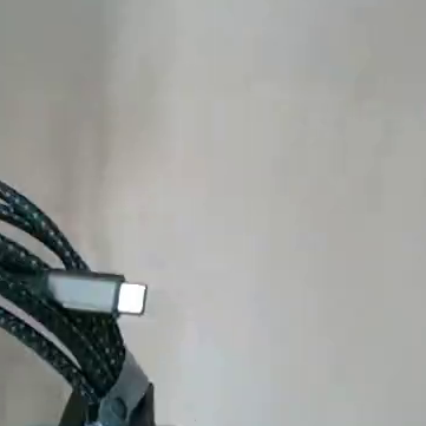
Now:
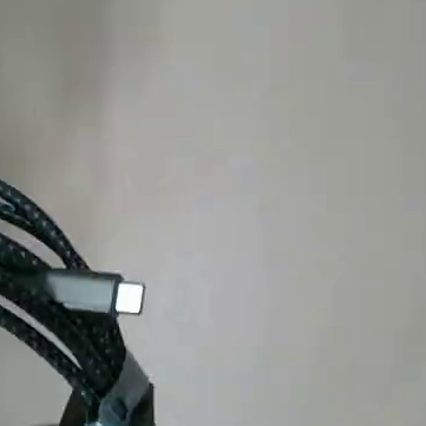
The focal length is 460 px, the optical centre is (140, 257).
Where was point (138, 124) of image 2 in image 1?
[138, 232]
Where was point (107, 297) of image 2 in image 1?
moved
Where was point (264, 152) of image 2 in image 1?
[279, 255]
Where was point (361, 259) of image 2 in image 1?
[396, 363]
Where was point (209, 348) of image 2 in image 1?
out of view
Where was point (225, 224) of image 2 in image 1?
[241, 334]
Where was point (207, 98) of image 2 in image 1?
[212, 202]
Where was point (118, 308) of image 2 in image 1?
moved
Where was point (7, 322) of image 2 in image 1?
on the gripper
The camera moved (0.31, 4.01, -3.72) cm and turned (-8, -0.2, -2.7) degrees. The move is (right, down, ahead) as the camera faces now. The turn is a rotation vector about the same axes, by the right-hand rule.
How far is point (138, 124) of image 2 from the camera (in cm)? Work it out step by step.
Same point in image 1: (138, 232)
Lens distortion: small
Without the rotation = (138, 232) rotated by (8, 0.2, 2.7) degrees = (142, 167)
Disparity in y = 167 - 124 = 43 px
Pixels from centre = 167 - 257 = -90 px
Depth = (focal length * move down - pixels from centre * move ahead) / disparity = (460 * 4.01 - (-90) * (-3.72)) / 43 = (1844.6 - 334.8) / 43 = 1509.8 / 43 = 35.1 cm
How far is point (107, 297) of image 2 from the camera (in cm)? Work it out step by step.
Same point in image 1: it moved, so can't triangulate
Depth ≈ 14.3 cm
